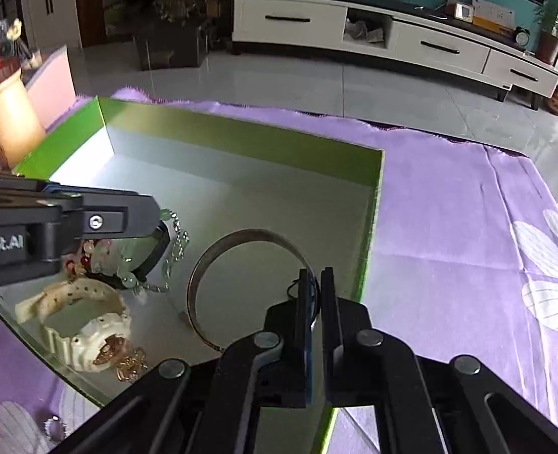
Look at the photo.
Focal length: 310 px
How far away does the spot at pixel (257, 41) sit from the point where this was shot?
A) 9.5ft
B) 4.8ft
C) 18.7ft
B
How far away does the spot at pixel (520, 201) sit from the point where this was shot?
A) 0.9ft
B) 0.5ft
C) 0.1ft
D) 0.2ft
A
How far away does the spot at pixel (482, 8) sit from the point where this was shot?
A) 4.0ft
B) 8.0ft
A
How far away does the spot at pixel (542, 262) sit from the point where this was shot?
A) 0.4ft
B) 0.7ft
B
